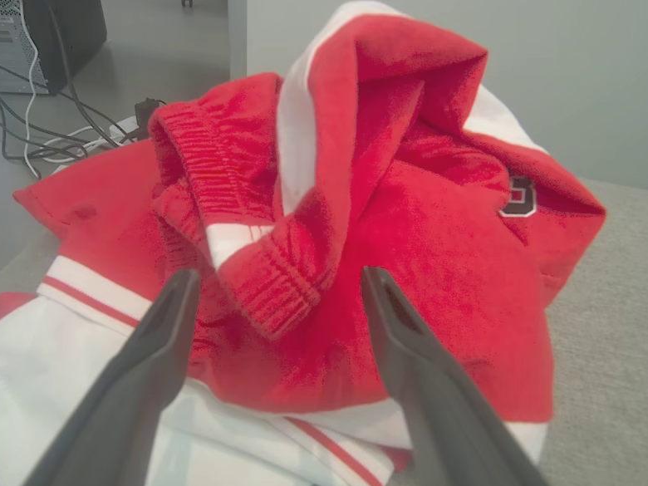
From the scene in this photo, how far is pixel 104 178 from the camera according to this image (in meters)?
0.213

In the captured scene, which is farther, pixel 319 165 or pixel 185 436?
pixel 185 436

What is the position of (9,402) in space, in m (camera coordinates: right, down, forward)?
(-0.125, 0.064, 0.153)

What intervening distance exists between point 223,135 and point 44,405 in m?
0.128

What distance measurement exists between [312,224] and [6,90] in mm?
1361

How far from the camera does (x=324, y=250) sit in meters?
0.105

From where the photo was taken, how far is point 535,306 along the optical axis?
13.7cm

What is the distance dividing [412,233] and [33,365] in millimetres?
156

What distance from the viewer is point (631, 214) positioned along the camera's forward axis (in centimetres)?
29.8

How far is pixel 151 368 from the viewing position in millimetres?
77

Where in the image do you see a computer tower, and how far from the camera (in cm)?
(8, 2), 86.6 cm

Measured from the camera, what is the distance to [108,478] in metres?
0.061

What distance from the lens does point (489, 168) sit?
16.0 cm

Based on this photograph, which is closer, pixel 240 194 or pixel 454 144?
pixel 240 194

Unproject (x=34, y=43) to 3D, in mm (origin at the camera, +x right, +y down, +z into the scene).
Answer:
(-741, -511, 944)

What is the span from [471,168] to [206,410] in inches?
5.38

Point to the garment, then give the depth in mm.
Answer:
[387, 208], 142 mm

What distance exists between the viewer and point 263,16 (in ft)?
1.796

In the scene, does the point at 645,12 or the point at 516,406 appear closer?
the point at 516,406
